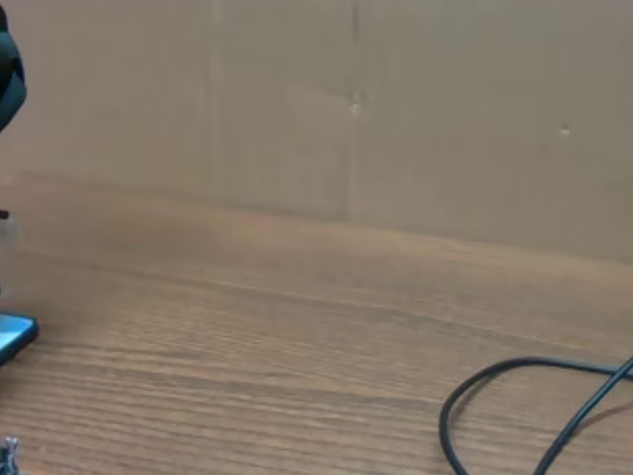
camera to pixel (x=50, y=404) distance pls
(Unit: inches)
That's 15.8 inches.

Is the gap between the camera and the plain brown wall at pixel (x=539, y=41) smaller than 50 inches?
Yes

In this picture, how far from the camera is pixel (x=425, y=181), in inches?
Depth: 24.4 inches.

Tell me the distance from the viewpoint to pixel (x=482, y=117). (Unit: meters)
Roughly 0.582 meters.

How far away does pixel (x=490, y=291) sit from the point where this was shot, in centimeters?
53.2 centimeters or so.

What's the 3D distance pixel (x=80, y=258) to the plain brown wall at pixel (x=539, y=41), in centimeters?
That's roughly 42.8 centimeters.

